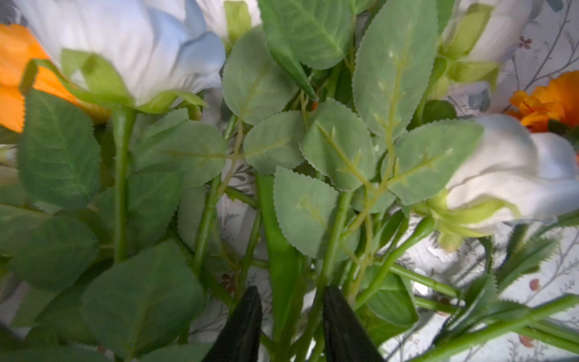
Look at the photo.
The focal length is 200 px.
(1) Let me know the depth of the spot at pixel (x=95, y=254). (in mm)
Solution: 100
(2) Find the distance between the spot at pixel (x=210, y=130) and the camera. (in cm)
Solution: 11.0
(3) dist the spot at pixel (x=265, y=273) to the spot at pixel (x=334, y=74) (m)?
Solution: 0.119
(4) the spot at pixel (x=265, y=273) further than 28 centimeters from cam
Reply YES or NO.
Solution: NO
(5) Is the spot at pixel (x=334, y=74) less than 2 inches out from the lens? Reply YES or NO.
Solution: NO
